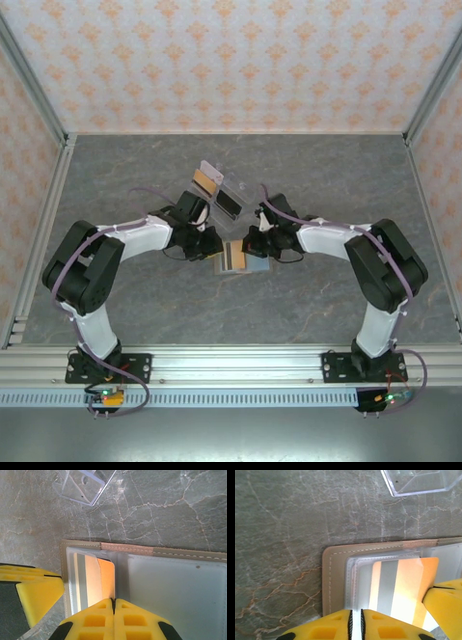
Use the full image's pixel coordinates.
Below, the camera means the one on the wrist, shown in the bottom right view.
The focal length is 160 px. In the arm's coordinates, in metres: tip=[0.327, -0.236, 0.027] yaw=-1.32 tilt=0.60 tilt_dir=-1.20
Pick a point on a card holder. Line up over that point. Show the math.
Card holder: at (333, 577)
Spot straight below the gripper: (349, 609)
Offset right in the image ≈ -0.007 m
Offset up in the image ≈ 0.024 m
Image right, in the arm's axes = (cos(yaw), sin(yaw)) = (cos(-1.32), sin(-1.32)) = (0.248, -0.969)
Image up, in the arm's axes = (-sin(yaw), cos(yaw)) = (0.969, 0.248)
Move = offset right × image right + offset up × image up = -0.007 × (0.248, -0.969) + 0.024 × (0.969, 0.248) = (0.022, 0.013) m
Goal = tip + move = (0.327, -0.236) + (0.022, 0.013) = (0.349, -0.223) m
Distance to move = √(0.022² + 0.013²) = 0.026 m
Already lined up (within 0.02 m)? 0.026 ≥ 0.02, so no
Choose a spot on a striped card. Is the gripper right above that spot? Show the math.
Striped card: at (404, 586)
Spot straight below the gripper: (349, 609)
Offset right in the image ≈ 0.041 m
Offset up in the image ≈ 0.006 m
Image right, in the arm's axes = (cos(yaw), sin(yaw)) = (cos(-1.32), sin(-1.32)) = (0.248, -0.969)
Image up, in the arm's axes = (-sin(yaw), cos(yaw)) = (0.969, 0.248)
Move = offset right × image right + offset up × image up = 0.041 × (0.248, -0.969) + 0.006 × (0.969, 0.248) = (0.016, -0.038) m
Goal = tip + move = (0.327, -0.236) + (0.016, -0.038) = (0.343, -0.274) m
Distance to move = √(0.016² + (-0.038)²) = 0.041 m
Lined up (within 0.02 m)? 0.041 ≥ 0.02, so no
